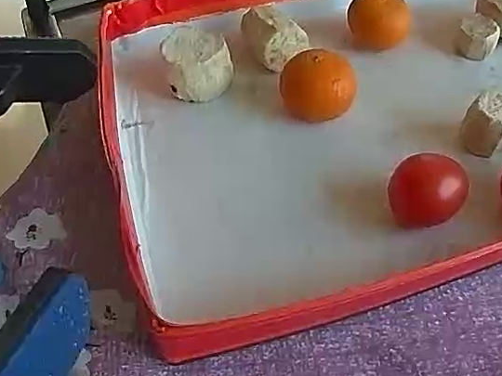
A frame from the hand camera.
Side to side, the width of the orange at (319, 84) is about 3.6cm.
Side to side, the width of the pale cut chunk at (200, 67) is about 3.2cm.
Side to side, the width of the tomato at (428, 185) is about 3.3cm.
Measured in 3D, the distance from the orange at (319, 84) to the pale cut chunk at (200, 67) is 5.8cm.
